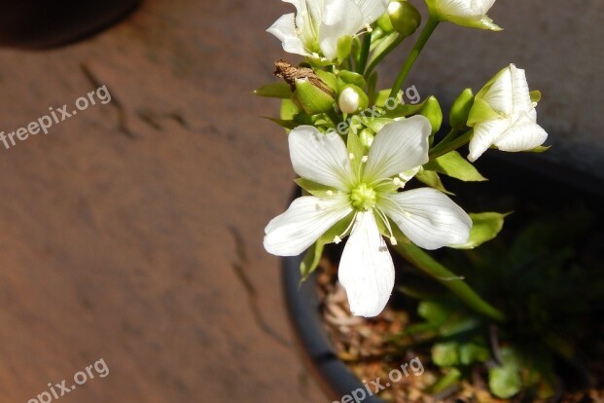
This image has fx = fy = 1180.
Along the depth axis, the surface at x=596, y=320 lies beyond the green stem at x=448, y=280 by 0.029 m.
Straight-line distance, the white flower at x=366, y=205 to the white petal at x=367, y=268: 0.008 m.
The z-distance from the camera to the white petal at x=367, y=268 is 0.133 m.
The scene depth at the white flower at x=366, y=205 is 0.137 m.
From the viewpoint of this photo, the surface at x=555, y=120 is 0.191 m away.
